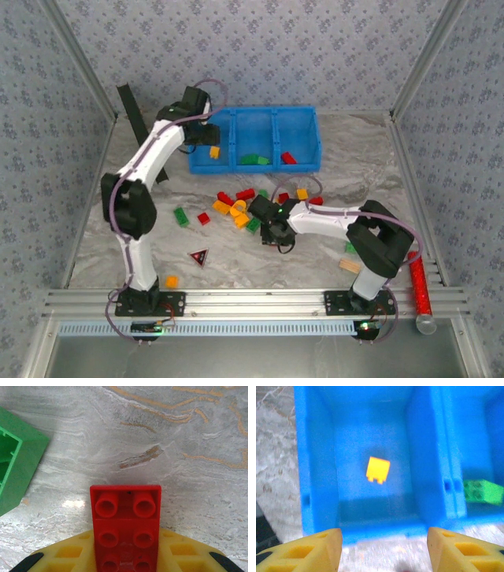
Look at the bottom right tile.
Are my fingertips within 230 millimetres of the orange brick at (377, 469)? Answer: Yes.
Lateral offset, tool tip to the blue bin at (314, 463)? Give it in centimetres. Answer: Left 7.4 centimetres.
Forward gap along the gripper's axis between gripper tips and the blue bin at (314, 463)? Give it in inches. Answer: Approx. 3.3 inches.
